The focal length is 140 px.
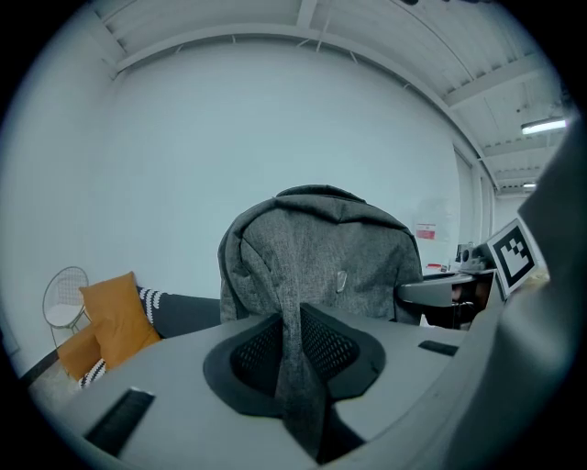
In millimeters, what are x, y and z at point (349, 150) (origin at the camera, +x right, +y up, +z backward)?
(372, 567, -792)

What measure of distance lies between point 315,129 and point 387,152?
0.595 meters

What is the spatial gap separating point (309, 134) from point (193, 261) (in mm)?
1019

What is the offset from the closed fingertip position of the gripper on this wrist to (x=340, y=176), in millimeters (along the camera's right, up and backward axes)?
(284, 420, -685)

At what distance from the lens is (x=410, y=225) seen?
36.73 inches

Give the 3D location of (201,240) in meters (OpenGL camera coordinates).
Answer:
(-0.510, -0.024, -0.683)

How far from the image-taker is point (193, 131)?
60.6 centimetres

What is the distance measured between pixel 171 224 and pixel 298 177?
0.784 meters

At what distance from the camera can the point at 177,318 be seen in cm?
60.6

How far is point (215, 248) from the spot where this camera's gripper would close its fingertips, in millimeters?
741

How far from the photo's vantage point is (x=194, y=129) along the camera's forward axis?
60.7cm

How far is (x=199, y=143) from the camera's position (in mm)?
626

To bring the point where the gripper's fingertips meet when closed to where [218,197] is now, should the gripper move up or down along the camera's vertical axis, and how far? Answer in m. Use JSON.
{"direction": "up", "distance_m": 0.259}

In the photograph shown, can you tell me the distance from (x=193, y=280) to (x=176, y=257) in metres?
0.166

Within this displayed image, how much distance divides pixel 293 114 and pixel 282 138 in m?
0.204

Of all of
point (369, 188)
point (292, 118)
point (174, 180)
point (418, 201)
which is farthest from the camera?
point (418, 201)

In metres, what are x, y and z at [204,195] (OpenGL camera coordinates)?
(-0.484, 0.218, -0.666)

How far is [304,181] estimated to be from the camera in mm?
757

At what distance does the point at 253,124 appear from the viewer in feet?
2.210

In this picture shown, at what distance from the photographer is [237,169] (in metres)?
0.686

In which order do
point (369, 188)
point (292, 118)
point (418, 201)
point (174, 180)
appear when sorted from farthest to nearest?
1. point (418, 201)
2. point (369, 188)
3. point (292, 118)
4. point (174, 180)

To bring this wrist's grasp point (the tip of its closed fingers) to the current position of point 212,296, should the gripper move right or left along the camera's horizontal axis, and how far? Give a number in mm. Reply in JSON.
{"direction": "left", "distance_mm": 492}

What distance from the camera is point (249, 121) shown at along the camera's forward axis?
0.667 metres

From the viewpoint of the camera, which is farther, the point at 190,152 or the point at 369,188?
the point at 369,188

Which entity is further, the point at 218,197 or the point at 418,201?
the point at 418,201

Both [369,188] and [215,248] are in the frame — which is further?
[369,188]

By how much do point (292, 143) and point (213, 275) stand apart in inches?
35.22
